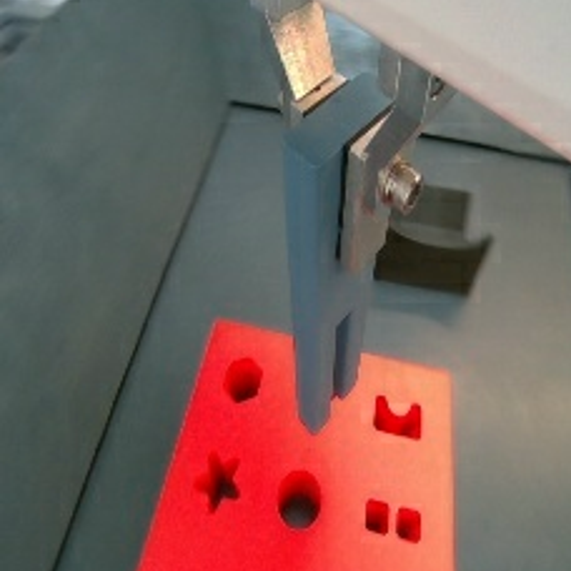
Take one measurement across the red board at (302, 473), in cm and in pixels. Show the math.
Real span ~ 23.3 cm
Opposite edges: (169, 473), (452, 473)
Span in pixels = 452 - 169 = 283 px
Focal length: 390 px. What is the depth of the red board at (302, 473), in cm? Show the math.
Depth = focal length * real span / span in pixels = 390 * 23.3 / 283 = 32.1 cm
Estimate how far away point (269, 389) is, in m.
0.35
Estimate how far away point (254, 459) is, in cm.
32.5
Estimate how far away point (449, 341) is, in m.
0.45
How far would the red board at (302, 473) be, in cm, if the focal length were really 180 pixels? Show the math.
Depth = focal length * real span / span in pixels = 180 * 23.3 / 283 = 14.8 cm
